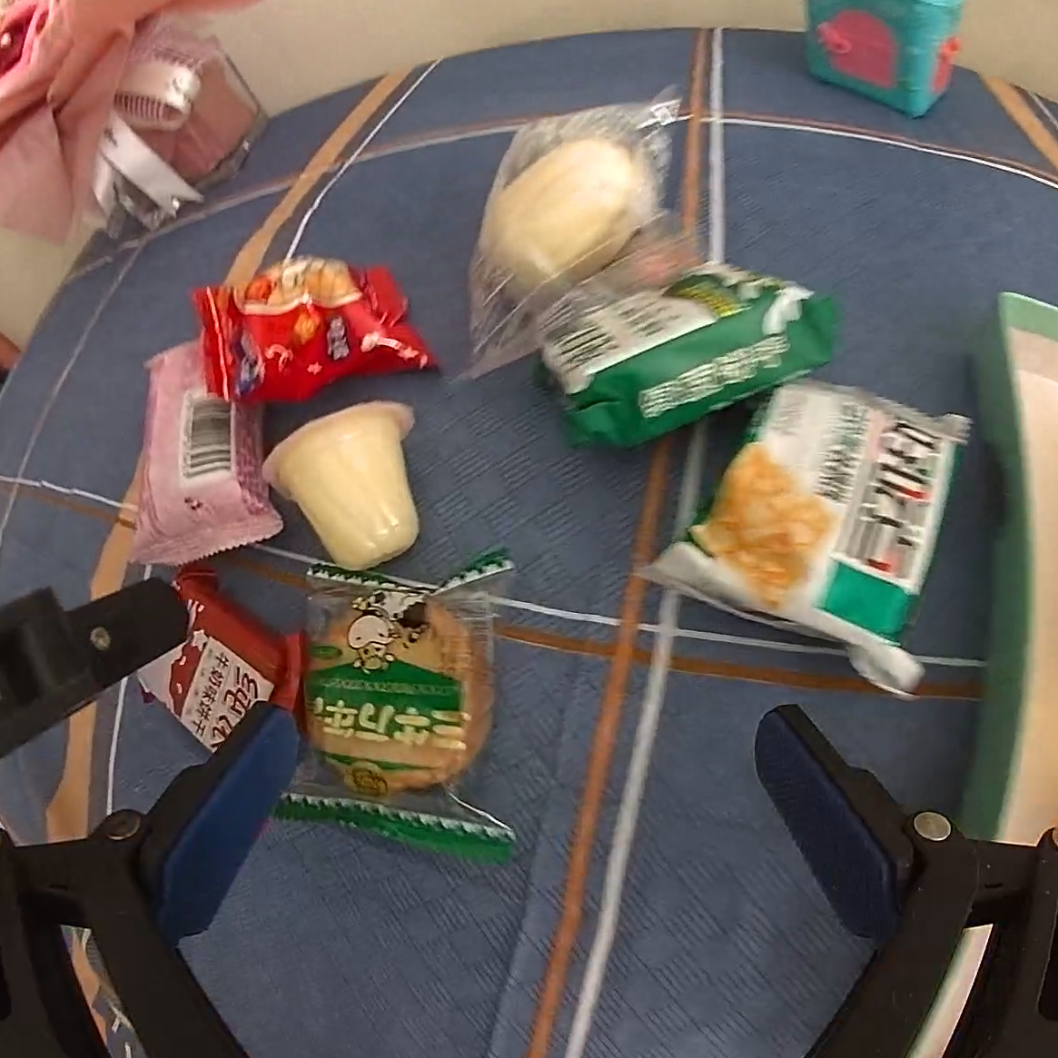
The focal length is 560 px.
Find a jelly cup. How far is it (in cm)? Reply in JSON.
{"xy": [342, 466], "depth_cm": 14.3}
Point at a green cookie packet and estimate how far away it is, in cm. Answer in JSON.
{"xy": [817, 531], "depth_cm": 10.7}
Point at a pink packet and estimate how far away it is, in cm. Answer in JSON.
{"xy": [202, 499], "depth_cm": 16.1}
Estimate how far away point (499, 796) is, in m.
0.133
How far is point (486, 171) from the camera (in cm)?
21.5
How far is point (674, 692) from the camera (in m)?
0.130
